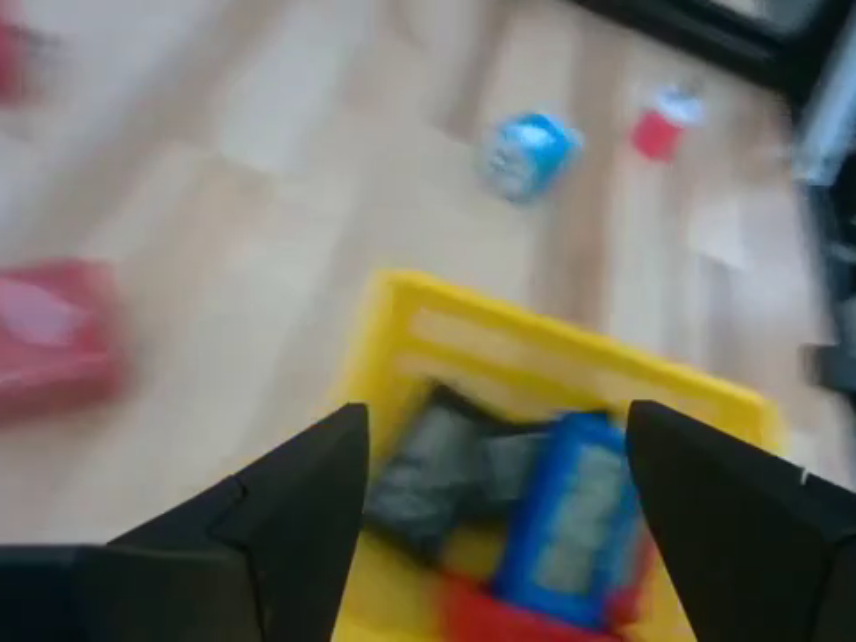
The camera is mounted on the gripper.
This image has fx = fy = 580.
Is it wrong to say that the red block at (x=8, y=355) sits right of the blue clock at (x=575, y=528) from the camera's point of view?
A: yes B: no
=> A
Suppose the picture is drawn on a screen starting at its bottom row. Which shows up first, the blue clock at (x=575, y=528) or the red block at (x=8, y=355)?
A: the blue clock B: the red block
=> A
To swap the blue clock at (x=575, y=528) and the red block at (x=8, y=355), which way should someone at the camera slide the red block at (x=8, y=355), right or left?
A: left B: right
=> B
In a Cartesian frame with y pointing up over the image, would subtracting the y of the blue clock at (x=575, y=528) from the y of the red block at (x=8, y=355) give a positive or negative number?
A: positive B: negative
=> A
